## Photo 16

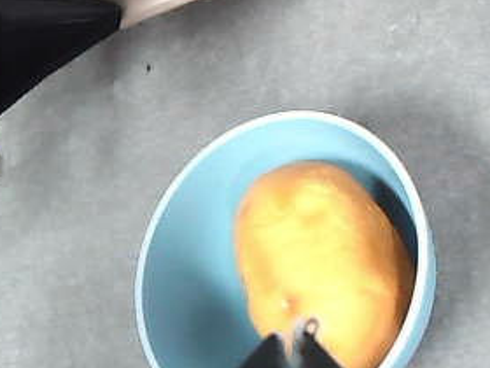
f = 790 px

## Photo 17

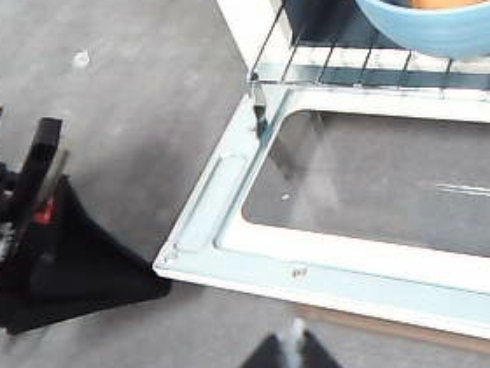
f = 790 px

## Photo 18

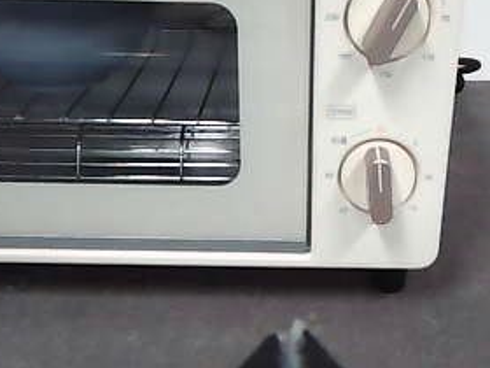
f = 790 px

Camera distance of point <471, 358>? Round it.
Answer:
37 cm
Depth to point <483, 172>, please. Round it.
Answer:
56 cm
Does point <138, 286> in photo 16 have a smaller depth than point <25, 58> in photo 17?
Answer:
yes
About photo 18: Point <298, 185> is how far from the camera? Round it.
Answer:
38 cm
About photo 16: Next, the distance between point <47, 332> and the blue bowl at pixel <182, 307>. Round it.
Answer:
12 cm
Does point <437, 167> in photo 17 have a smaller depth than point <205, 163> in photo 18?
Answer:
no
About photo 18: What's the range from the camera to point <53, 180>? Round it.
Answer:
39 cm
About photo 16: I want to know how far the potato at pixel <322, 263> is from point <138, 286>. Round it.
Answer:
8 cm
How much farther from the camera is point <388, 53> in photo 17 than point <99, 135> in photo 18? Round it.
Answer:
8 cm
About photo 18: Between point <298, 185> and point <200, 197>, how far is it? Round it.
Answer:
5 cm
